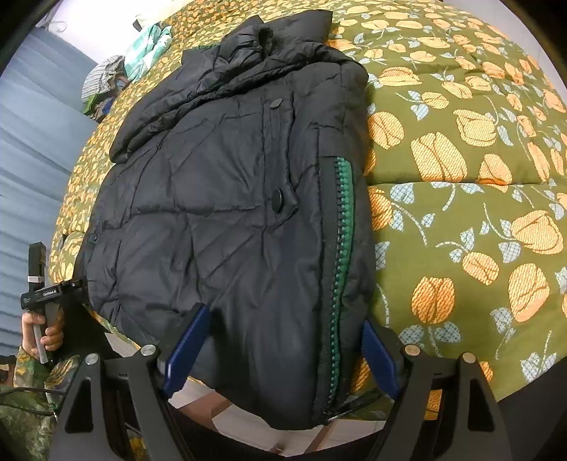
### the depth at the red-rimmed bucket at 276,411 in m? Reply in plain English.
This image doesn't seem to have a red-rimmed bucket in it.

